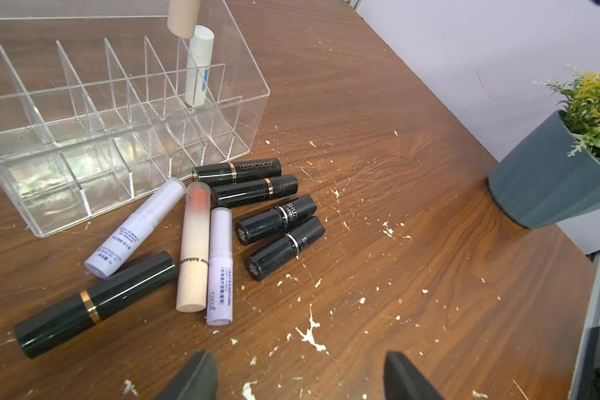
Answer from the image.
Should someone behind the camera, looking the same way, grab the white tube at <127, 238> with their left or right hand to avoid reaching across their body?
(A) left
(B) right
A
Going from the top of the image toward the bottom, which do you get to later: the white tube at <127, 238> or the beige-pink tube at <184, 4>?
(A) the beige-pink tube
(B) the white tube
B
